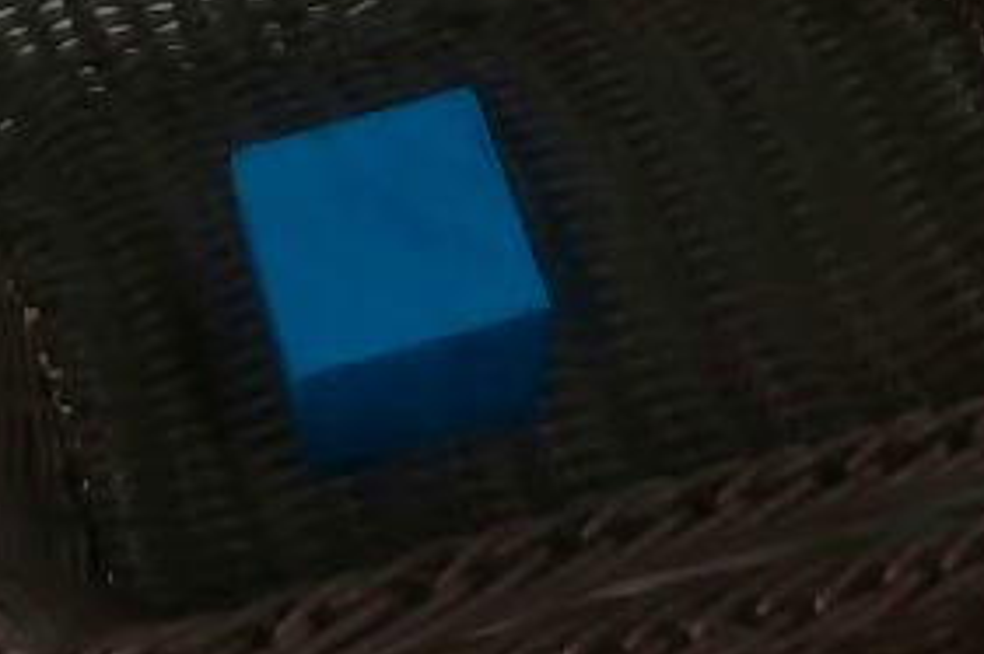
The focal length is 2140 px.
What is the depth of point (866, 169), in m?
0.47
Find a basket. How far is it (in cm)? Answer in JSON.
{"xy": [908, 68], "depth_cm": 47.7}
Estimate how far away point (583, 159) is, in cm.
46.8
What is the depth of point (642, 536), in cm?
36.9
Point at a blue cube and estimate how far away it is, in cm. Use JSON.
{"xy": [404, 288], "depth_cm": 39.4}
